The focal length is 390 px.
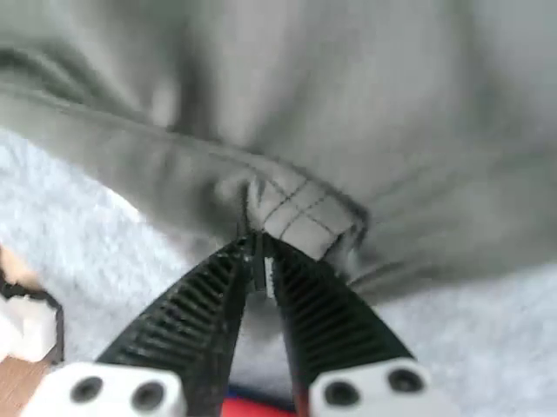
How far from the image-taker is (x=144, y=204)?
0.517 ft

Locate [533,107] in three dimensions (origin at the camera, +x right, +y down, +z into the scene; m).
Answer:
(0.063, -0.023, 0.096)

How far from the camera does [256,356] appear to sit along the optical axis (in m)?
0.205

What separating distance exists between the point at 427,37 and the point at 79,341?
0.262 m

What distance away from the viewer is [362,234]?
13.3 cm

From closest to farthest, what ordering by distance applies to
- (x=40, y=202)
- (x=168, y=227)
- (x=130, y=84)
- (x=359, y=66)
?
(x=359, y=66) < (x=130, y=84) < (x=168, y=227) < (x=40, y=202)

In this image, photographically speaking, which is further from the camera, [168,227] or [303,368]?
[168,227]

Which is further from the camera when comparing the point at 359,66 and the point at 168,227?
the point at 168,227

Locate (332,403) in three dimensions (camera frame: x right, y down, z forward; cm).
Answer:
(1.1, 3.7, 7.2)

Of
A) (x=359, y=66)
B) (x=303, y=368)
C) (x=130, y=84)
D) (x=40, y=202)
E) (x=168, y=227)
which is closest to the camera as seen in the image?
(x=303, y=368)

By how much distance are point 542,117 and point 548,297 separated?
0.065 meters

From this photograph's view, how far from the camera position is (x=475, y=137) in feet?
0.347

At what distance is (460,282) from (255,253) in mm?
70

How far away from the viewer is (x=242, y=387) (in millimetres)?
229

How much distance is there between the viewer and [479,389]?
0.164m

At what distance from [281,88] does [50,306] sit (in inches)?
8.21

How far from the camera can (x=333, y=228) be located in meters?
0.134

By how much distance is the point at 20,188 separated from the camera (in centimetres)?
18.4

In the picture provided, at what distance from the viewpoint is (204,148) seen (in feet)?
0.446

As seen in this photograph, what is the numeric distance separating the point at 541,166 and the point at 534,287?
46mm

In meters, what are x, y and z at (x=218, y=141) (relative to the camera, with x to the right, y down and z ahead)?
(-0.018, -0.021, 0.133)

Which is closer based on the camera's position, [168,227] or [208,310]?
[208,310]
